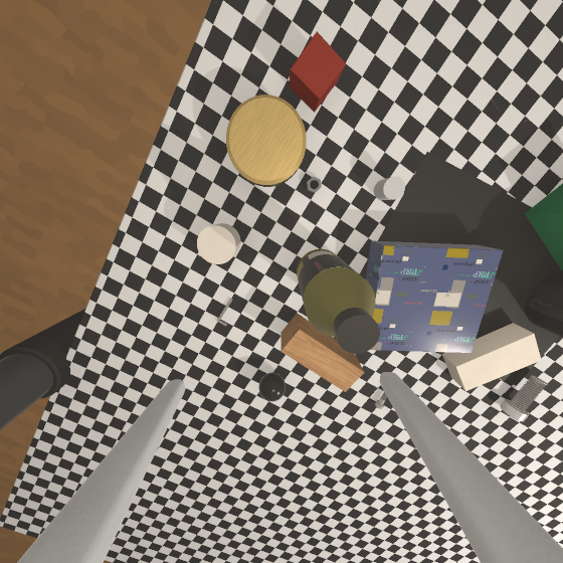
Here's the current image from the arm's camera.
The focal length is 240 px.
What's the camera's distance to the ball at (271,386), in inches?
around 13.5 in

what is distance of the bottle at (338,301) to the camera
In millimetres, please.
around 188 mm

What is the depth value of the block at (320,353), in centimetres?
around 31.1 cm

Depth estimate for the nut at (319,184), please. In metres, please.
around 0.289 m

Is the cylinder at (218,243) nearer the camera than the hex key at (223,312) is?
yep

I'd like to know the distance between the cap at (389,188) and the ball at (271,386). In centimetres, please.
around 29.6 cm

